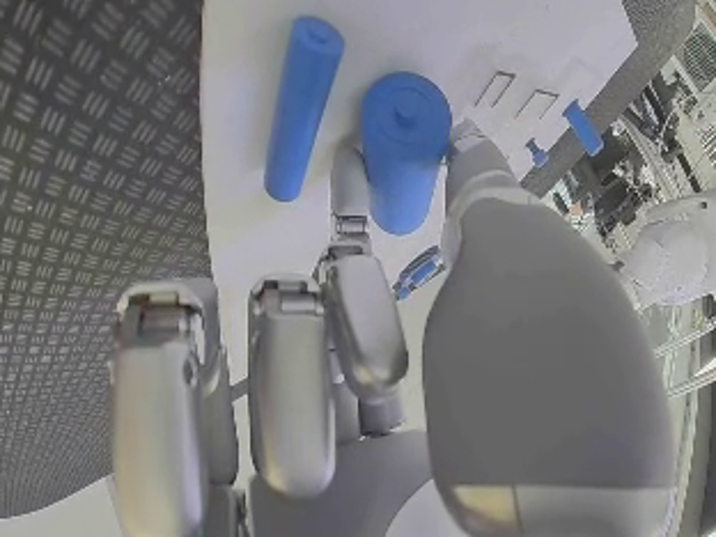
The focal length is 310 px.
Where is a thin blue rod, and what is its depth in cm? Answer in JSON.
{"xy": [301, 109], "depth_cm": 7.5}
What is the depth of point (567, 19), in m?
0.145
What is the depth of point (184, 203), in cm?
9.5
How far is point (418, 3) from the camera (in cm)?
8.9
